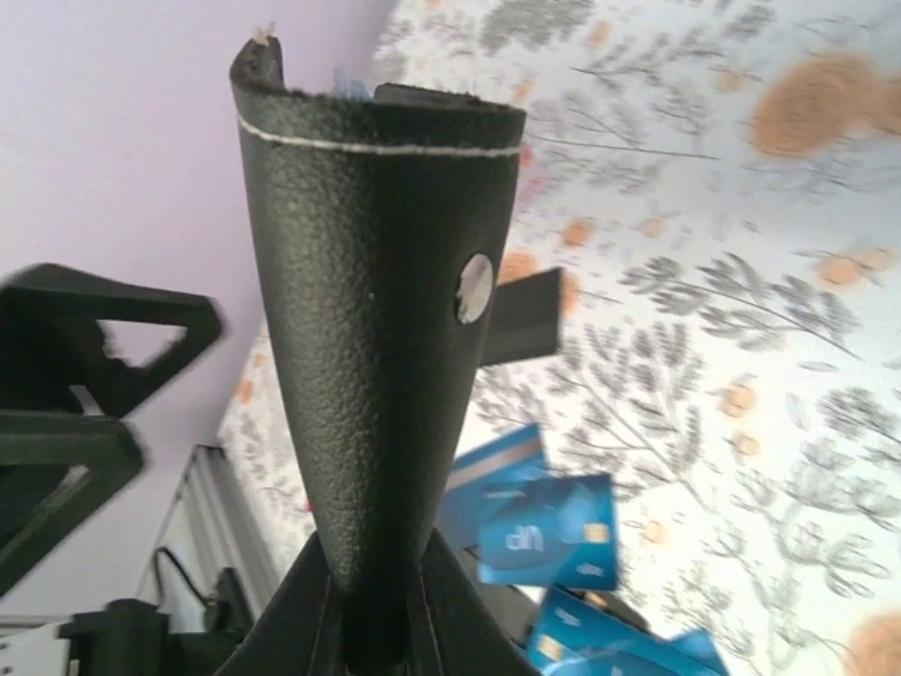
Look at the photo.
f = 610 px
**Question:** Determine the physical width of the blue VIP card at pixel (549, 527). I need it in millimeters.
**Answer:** Side to side, the width of the blue VIP card at pixel (549, 527) is about 54 millimeters.

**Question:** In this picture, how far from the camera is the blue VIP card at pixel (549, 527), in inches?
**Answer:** The distance between the lens and the blue VIP card at pixel (549, 527) is 12.2 inches.

